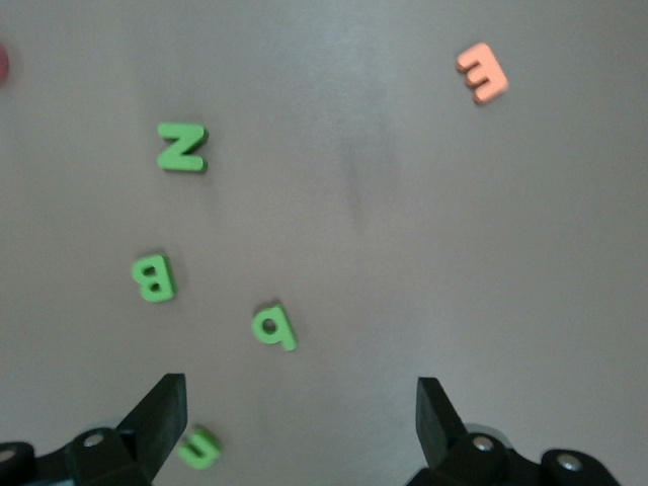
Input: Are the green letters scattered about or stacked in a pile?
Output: The green letters are scattered about.
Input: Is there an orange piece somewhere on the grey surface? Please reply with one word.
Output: Yes
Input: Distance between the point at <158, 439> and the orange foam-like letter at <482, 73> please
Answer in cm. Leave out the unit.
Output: 25.9
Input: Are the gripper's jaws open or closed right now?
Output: The gripper is open, with a wide gap between its two black jaws.
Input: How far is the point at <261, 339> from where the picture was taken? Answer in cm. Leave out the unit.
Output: 27.4
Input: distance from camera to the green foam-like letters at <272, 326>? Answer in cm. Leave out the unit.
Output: 27.9
